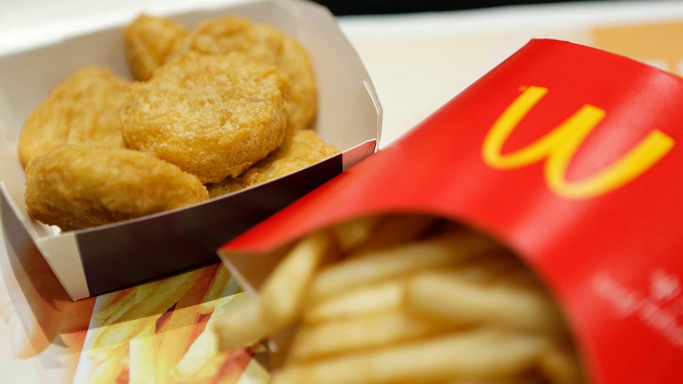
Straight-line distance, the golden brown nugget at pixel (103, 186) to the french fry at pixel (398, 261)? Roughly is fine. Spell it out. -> Eight centimetres
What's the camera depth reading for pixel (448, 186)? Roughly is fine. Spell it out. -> Twenty centimetres
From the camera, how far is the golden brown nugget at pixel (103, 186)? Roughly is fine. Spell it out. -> Twenty-two centimetres
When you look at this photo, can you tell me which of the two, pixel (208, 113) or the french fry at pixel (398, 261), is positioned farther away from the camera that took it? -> Pixel (208, 113)
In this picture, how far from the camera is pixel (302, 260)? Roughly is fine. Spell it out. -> Twenty centimetres
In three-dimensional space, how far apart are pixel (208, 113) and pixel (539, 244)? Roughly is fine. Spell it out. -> Twelve centimetres
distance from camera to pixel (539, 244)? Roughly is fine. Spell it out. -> Nineteen centimetres
